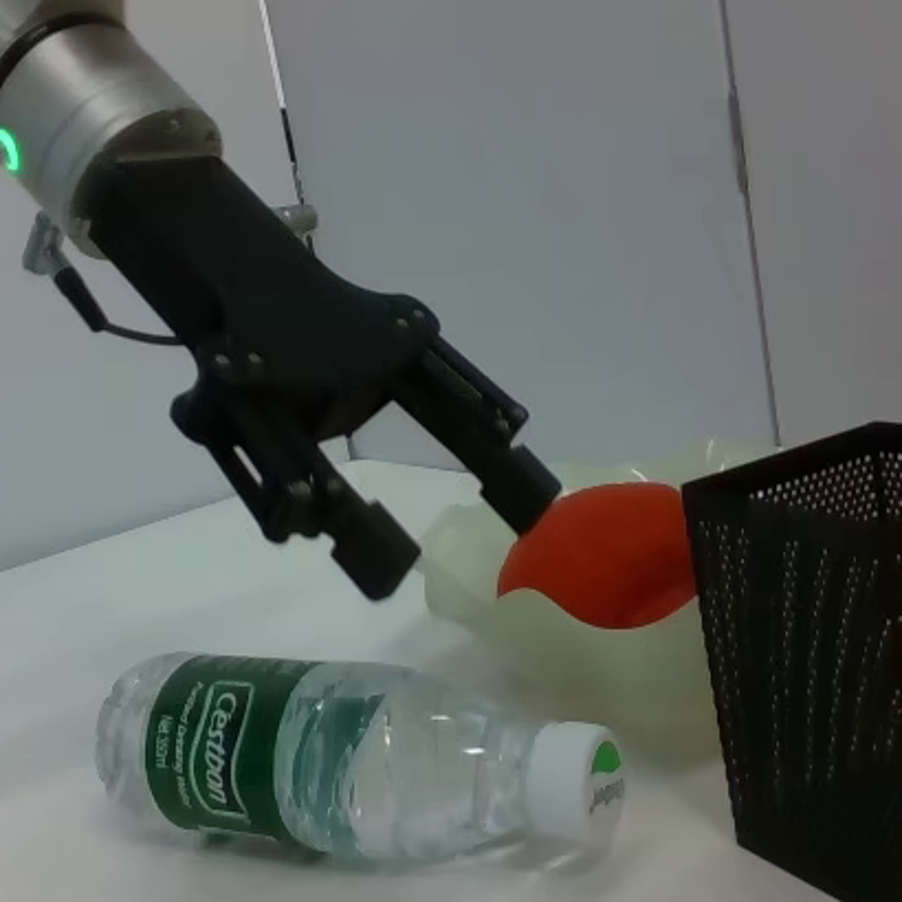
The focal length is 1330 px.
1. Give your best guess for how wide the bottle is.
5.7 centimetres.
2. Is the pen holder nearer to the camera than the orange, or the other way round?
The pen holder.
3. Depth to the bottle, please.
37.4 centimetres.
